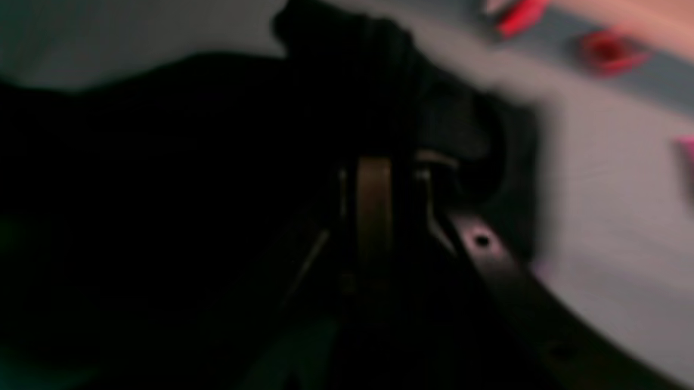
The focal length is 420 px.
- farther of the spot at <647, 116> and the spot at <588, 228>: The spot at <647, 116>
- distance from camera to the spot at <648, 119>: 34.9 centimeters
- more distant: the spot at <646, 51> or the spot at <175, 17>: The spot at <646, 51>
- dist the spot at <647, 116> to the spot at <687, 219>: 10.0 centimeters
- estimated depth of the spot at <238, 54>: 31.7 centimeters
